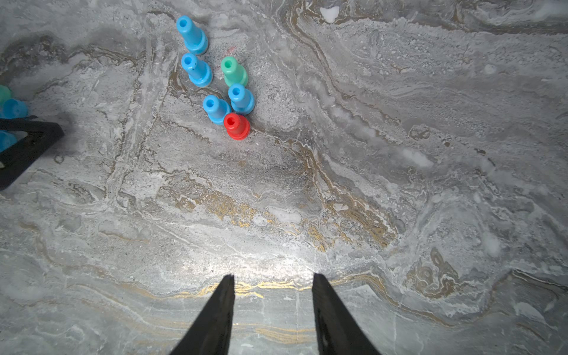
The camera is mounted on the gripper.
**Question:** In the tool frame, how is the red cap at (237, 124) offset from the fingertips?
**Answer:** left by 0.040 meters / up by 0.039 meters / forward by 0.136 meters

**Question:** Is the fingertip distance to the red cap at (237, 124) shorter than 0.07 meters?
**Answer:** nope

